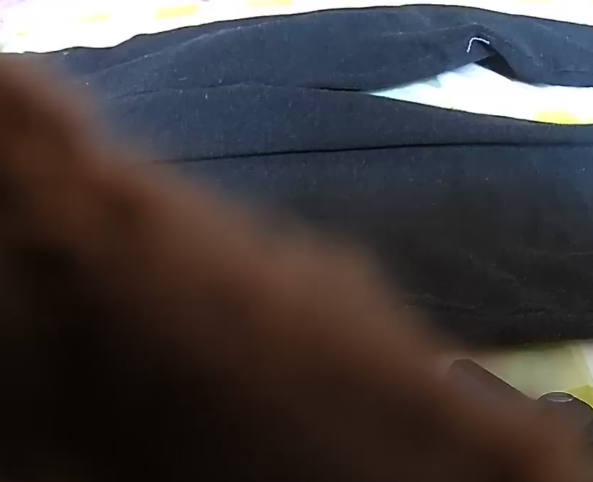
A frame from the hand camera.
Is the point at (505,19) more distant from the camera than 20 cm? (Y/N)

Y.

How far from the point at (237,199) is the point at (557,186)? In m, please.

0.176 m.

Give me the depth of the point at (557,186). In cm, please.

27.0 cm.

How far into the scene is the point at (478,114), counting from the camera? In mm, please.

306 mm.

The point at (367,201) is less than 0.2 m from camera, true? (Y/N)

N.

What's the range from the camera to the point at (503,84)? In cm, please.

36.5 cm.

